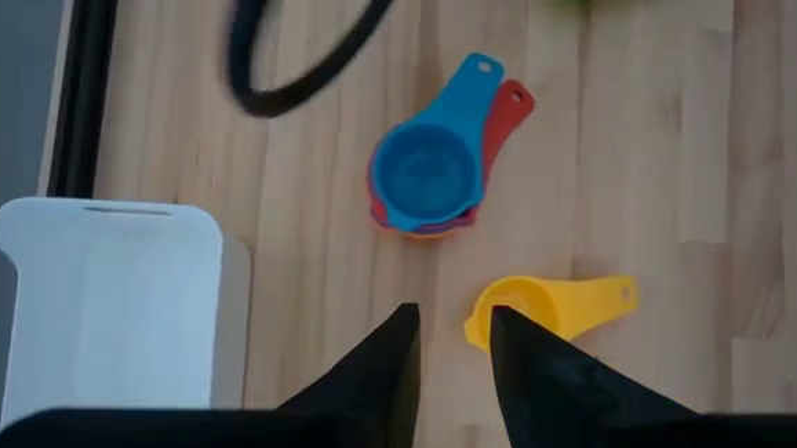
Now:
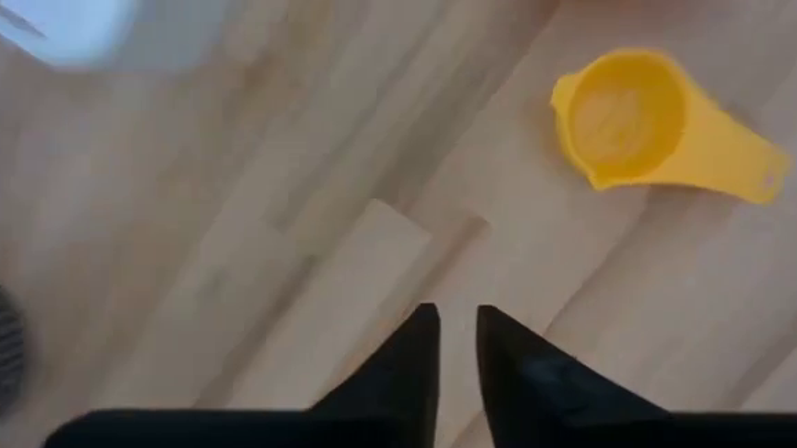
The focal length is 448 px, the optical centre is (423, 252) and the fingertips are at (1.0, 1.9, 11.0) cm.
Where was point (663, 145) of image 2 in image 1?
[551, 317]
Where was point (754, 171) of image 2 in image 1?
[615, 297]
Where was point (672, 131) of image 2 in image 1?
[550, 307]
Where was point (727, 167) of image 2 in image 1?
[596, 307]
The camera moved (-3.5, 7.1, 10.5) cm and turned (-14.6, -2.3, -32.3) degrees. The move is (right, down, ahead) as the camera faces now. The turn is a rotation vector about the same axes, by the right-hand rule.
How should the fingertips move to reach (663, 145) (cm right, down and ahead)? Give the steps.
Same point in image 1: (551, 317)
Lens distortion: small
Corrected for the turn = (551, 317) rotated by (14.6, 2.3, 32.3) degrees = (544, 271)
Shift in y = 271 - 145 = 126 px
Pixels from centre = 271 - 252 = 19 px
Depth = (focal length · move down - pixels from centre · move ahead) / shift = (448 · 7.1 - 19 · 10.5) / 126 = (3180.8 - 199.5) / 126 = 2981.3 / 126 = 23.7 cm
Right of the camera = (x - centre x) · depth / focal length = (663 - 423) · 23.7 / 448 = 12.7 cm
Down from the camera = (y - centre y) · depth / focal length = (145 - 252) · 23.7 / 448 = -5.7 cm
Offset = (right, down, depth) - fingertips = (12.7, -5.7, 23.7) - (1.0, 1.9, 11.0) = (11.7, -7.6, 12.7) cm
If I closed now, would that point be between the fingertips? no
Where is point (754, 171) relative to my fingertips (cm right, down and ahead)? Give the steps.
Same point in image 1: (615, 297)
Lens distortion: small
Corrected for the turn = (615, 297) rotated by (14.6, 2.3, 32.3) degrees = (609, 289)
Shift in x = 609 - 754 = -145 px
Pixels from centre = 609 - 423 = 186 px
Depth = (focal length · move right - pixels from centre · move ahead) / shift = (448 · (-3.5) - 186 · 10.5) / (-145) = (-1568 - 1953) / (-145) = -3521 / (-145) = 24.3 cm
Right of the camera ≈ 18.2 cm
Down from the camera ≈ -4.4 cm
Offset = (right, down, depth) - fingertips = (18.2, -4.4, 24.3) - (1.0, 1.9, 11.0) = (17.2, -6.3, 13.3) cm
If I closed now, would that point be between the fingertips? no
